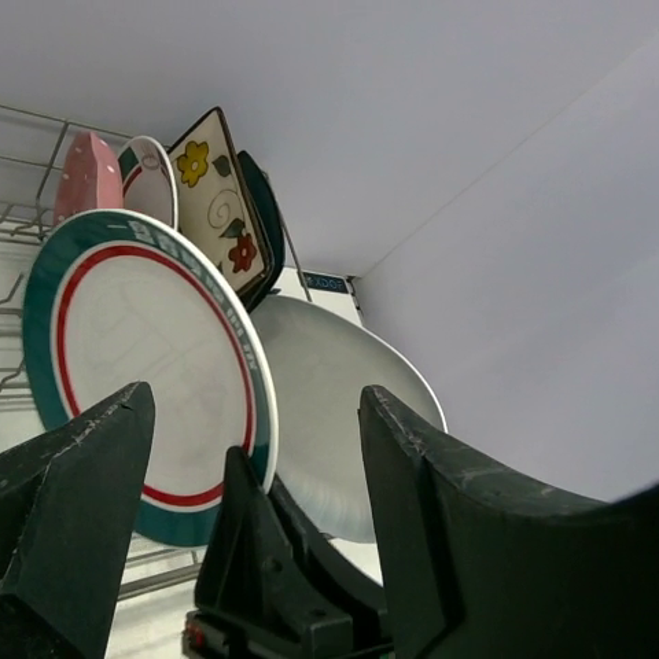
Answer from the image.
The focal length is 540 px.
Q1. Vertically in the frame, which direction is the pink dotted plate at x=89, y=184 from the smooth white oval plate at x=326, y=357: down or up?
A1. Up

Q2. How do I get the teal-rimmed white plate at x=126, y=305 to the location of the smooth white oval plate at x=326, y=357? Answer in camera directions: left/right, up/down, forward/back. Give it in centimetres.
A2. Right: 14.0 cm; down: 4.0 cm; forward: 22.8 cm

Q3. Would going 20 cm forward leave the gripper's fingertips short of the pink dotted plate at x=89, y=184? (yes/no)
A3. Yes

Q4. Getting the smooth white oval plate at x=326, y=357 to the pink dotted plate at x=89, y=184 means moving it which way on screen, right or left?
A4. Left

